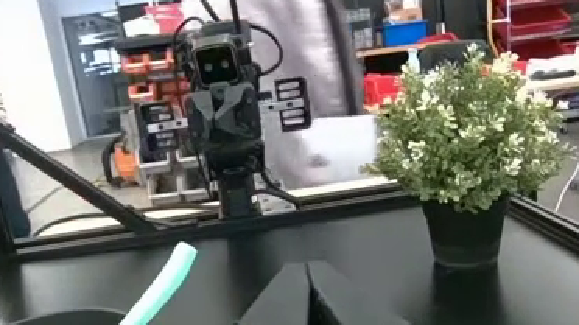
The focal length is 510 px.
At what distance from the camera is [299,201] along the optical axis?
29.75 inches

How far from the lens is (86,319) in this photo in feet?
1.163

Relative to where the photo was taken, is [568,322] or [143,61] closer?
[568,322]

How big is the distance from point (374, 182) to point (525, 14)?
11.502 ft

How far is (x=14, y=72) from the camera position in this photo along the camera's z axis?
180.34 inches

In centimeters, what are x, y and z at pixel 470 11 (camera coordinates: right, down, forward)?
(136.2, -113.2, 399.7)

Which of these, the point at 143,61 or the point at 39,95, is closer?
the point at 143,61

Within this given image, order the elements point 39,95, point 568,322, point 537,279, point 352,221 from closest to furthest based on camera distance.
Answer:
point 568,322
point 537,279
point 352,221
point 39,95

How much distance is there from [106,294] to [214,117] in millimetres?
251

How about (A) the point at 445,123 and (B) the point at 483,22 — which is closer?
(A) the point at 445,123

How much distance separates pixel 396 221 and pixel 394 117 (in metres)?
0.208

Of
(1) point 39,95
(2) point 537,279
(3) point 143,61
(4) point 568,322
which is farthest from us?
(1) point 39,95

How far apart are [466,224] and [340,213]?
257mm

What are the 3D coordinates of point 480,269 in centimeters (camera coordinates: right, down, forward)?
(19.4, 11.0, 52.2)

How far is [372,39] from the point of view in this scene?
376.7 cm

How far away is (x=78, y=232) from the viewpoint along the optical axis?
0.759 m

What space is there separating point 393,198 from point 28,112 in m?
4.736

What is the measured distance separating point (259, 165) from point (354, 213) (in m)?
0.153

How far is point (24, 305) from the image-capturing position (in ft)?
1.827

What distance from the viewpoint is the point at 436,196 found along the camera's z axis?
1.531ft

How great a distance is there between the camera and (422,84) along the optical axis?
0.502 metres

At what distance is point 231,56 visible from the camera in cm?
53.5

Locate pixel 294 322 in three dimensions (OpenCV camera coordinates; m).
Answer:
(0.001, 0.024, 0.074)
